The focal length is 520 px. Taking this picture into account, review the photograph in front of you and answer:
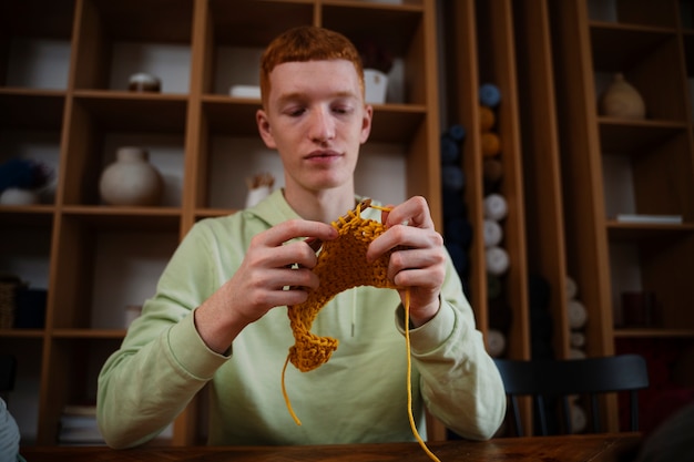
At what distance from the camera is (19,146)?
2.11 meters

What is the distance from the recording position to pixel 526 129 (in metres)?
2.25

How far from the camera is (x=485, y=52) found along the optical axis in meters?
2.34

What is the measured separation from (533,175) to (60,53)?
2.04 m

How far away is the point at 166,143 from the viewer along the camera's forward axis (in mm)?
2176

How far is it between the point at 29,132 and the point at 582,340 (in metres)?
2.33

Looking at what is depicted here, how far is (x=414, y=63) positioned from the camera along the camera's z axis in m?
2.15

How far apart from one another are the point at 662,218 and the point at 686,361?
0.58m

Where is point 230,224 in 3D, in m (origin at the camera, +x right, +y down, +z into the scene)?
(-0.25, -0.01, 1.14)

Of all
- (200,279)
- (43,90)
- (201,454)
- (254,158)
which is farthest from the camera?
(254,158)

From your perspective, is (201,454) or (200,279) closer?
(201,454)

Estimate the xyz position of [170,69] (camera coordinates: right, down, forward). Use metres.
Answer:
(-0.75, -0.69, 2.23)

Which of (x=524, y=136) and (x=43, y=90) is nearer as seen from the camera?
(x=43, y=90)

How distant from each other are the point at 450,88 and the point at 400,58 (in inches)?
10.2

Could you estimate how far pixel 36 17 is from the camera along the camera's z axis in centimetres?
204

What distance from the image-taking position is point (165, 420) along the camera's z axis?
2.60 ft

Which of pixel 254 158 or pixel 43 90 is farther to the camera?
pixel 254 158

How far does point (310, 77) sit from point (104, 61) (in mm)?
1551

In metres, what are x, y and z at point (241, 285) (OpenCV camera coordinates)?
(-0.14, 0.07, 0.67)

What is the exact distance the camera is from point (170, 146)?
2174 millimetres

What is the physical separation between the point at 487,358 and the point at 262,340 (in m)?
0.42

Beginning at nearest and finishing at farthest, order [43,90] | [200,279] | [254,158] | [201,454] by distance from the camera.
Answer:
1. [201,454]
2. [200,279]
3. [43,90]
4. [254,158]

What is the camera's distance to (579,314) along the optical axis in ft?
6.50
